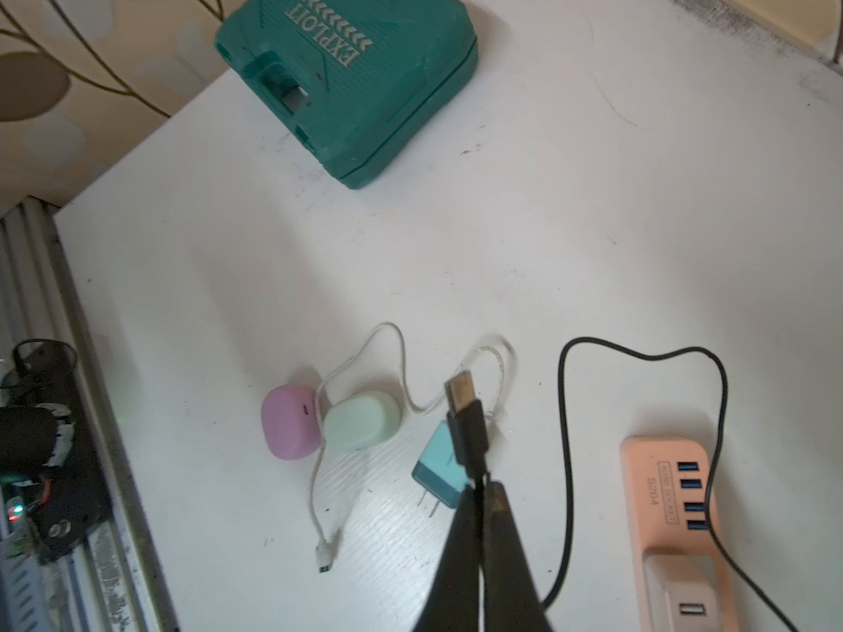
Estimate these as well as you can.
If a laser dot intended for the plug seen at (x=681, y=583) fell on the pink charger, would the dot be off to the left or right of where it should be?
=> left
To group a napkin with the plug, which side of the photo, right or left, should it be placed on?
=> right
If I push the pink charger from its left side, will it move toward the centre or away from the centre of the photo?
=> toward the centre
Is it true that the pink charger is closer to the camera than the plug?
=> no
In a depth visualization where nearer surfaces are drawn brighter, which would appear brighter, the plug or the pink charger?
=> the plug
